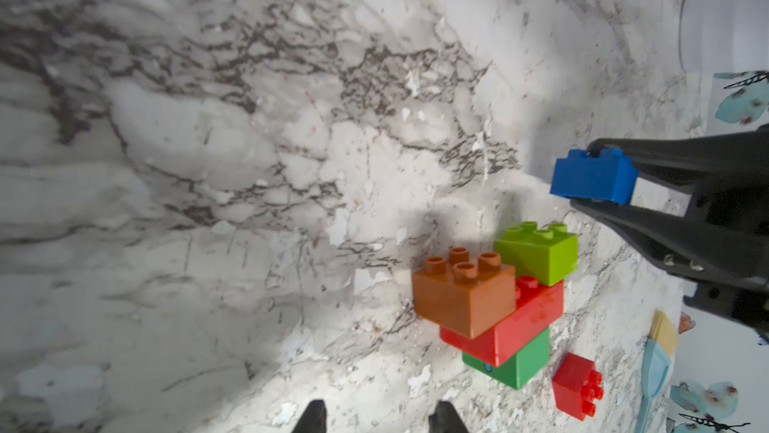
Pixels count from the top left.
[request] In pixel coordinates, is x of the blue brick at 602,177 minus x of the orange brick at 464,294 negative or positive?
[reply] Positive.
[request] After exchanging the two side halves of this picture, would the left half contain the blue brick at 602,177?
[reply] Yes.
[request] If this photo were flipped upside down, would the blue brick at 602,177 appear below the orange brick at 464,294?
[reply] Yes.
